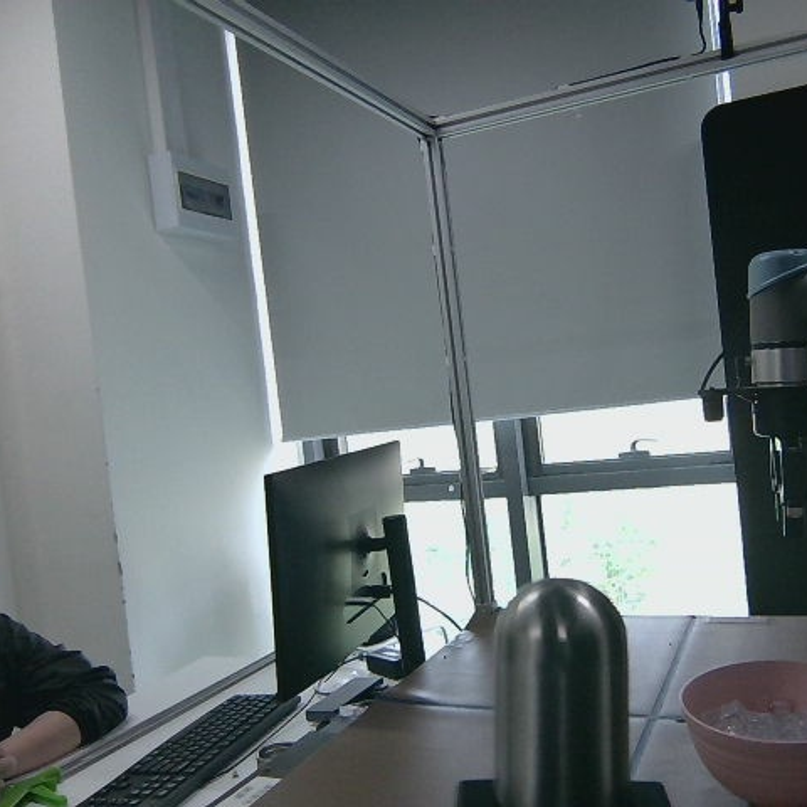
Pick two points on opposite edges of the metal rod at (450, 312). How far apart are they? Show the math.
True size ≈ 89.0 cm
Endpoints: (431, 138), (484, 607)
Apparent size = √((484 - 431)² + (607 - 138)²) = 472 px
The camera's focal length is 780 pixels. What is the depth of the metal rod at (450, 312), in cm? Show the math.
Distance = focal length · true size / apparent size = 780 · 89.0 / 472 = 147.1 cm
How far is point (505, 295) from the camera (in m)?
2.717
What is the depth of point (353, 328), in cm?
294.9
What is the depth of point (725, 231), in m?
2.326
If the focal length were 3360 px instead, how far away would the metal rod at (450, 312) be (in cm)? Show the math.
Distance = focal length · true size / apparent size = 3360 · 89.0 / 472 = 633.6 cm
